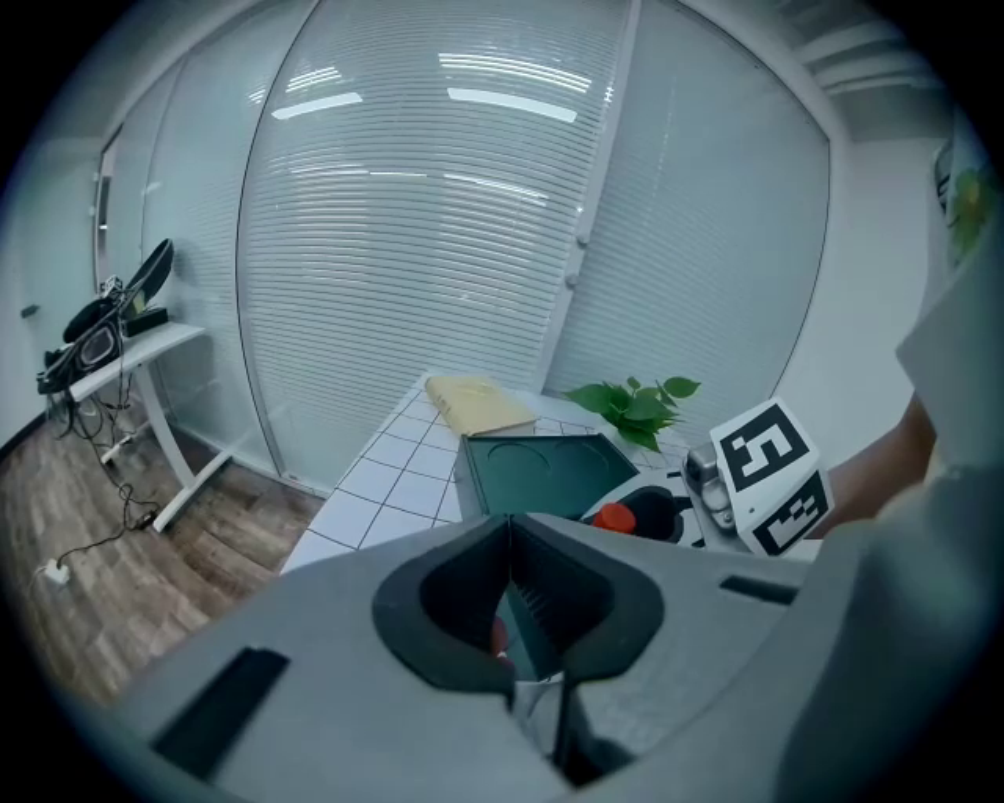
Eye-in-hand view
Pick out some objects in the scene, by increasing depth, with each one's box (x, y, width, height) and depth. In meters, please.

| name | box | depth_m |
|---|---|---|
| red cap | [593, 503, 44, 32] | 0.164 |
| dark green tray | [455, 434, 183, 85] | 0.296 |
| white desk | [282, 375, 405, 197] | 0.303 |
| green leafy plant | [565, 376, 135, 76] | 0.344 |
| yellow book | [425, 376, 112, 60] | 0.452 |

